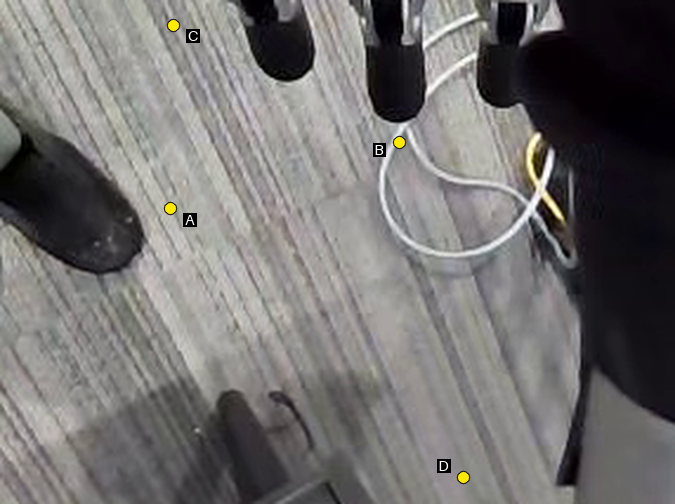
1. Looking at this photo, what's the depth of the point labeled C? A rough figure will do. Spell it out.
fifty-eight centimetres
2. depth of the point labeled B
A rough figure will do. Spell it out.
sixty-four centimetres
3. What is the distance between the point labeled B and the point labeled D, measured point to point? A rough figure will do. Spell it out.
thirty-five centimetres
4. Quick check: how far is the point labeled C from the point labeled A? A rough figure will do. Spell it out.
fifteen centimetres
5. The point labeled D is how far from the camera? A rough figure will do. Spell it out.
seventy-two centimetres
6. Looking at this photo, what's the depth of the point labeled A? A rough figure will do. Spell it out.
sixty-one centimetres
